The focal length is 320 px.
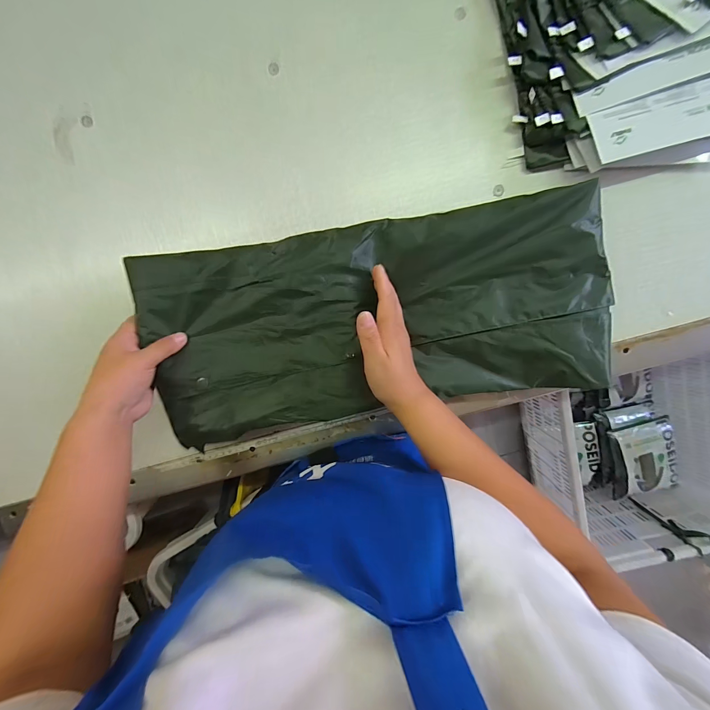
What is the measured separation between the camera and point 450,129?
0.408 meters

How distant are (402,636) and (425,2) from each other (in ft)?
2.069

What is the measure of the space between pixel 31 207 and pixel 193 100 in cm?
26.0

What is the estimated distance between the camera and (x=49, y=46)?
39.9cm

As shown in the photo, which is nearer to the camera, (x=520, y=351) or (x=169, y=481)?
(x=520, y=351)

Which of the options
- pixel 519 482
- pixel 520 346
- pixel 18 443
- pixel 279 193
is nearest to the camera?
pixel 519 482

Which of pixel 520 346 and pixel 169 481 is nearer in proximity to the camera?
pixel 520 346

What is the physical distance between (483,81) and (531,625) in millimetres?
547

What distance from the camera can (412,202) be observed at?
1.393 feet

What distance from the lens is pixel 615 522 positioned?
1.236 metres

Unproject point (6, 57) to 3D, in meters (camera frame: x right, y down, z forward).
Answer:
(-0.439, -0.374, 0.399)

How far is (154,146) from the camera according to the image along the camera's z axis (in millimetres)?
412

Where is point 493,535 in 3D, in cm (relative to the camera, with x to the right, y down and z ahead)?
(8.2, 10.6, 18.7)

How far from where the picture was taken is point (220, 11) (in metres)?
0.404

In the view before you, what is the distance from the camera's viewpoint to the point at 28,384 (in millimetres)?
490

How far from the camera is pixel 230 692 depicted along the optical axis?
0.448 ft

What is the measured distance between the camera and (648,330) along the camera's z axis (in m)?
0.452

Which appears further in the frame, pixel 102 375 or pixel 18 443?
pixel 18 443

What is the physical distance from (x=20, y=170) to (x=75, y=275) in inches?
5.84

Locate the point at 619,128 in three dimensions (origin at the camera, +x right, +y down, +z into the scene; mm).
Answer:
(315, -270, 378)

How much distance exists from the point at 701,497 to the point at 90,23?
2085mm

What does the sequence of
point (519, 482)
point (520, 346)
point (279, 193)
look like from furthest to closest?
1. point (279, 193)
2. point (520, 346)
3. point (519, 482)

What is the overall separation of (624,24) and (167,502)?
55.14 inches
